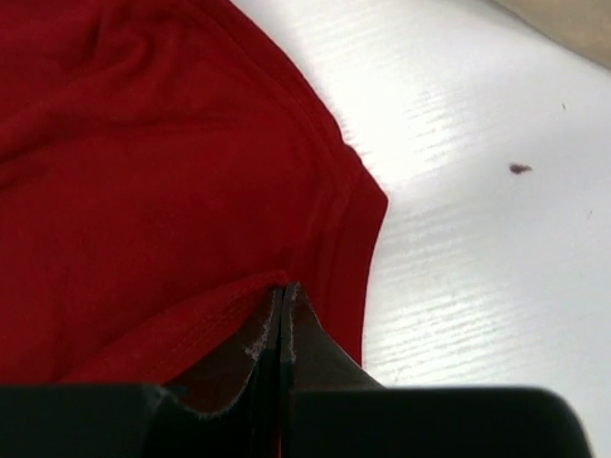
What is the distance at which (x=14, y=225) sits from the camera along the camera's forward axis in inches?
8.42

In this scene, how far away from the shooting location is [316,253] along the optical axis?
0.715 ft

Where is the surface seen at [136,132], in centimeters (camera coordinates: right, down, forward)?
(-7.3, -4.2, 21.5)

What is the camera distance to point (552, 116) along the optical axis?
0.734 ft

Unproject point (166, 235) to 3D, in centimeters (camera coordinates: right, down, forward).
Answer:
(-6.0, 0.3, 21.7)

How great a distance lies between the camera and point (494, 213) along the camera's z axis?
0.227 meters

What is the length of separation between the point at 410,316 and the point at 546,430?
203mm

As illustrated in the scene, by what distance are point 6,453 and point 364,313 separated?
204 mm

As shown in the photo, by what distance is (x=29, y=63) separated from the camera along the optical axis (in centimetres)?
20.7

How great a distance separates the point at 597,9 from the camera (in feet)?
0.663

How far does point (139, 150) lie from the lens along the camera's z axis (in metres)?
0.215

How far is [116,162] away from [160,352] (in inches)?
3.31

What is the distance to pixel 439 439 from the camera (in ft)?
0.102

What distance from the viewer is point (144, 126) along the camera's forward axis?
215 millimetres

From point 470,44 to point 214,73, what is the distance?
113 mm

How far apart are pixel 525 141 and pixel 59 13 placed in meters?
0.209

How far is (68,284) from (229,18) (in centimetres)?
13.4

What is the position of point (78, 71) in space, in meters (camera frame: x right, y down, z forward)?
(-0.095, -0.067, 0.208)
